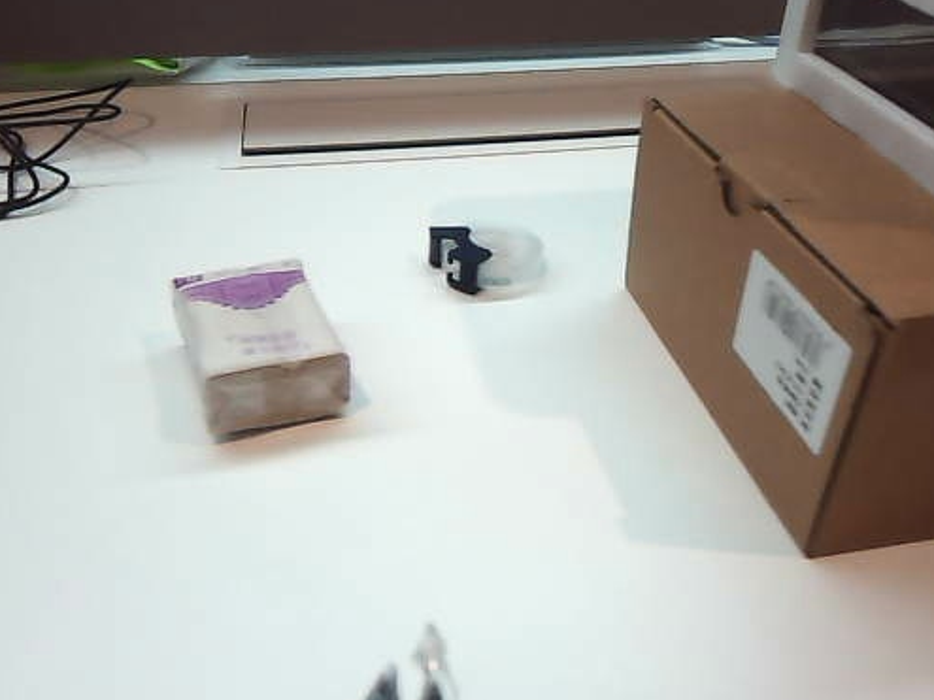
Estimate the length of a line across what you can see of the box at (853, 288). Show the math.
Physical size ≈ 15.1 cm
Endpoints: (853, 136), (853, 550)
Size in the image = 550 − 136 = 414 px
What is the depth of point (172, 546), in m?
0.275
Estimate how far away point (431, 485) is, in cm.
29.9
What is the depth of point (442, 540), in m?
0.279
